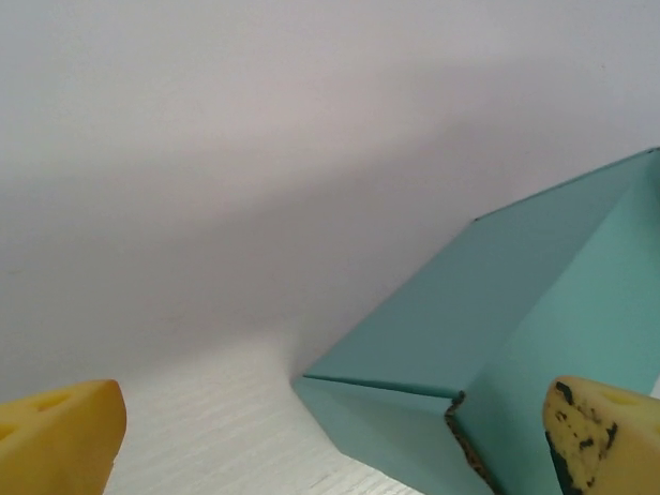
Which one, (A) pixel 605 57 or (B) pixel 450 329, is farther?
(A) pixel 605 57

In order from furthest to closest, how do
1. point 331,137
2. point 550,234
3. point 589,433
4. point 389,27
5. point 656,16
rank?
point 656,16 → point 389,27 → point 331,137 → point 550,234 → point 589,433

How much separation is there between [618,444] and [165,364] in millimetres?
149

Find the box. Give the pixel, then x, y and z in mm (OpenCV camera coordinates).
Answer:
(493,330), at (46, 23, 118)

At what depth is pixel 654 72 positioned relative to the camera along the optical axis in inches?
15.73

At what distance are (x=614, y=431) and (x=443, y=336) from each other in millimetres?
62

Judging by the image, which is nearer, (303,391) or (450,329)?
(450,329)

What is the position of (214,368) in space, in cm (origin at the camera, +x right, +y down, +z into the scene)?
(-4.7, 5.0, 17.3)

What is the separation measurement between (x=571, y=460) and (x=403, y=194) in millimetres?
167

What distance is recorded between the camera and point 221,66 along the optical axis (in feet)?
0.68

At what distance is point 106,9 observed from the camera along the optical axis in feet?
0.62

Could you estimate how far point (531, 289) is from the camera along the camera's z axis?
127mm

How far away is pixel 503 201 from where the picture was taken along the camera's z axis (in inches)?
10.56

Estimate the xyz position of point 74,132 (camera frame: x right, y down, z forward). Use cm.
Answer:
(-10.5, -4.7, 17.1)

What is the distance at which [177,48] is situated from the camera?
19.9 cm

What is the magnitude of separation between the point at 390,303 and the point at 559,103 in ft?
0.77

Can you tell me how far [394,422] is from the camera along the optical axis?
0.12 metres

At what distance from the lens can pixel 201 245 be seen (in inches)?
7.16
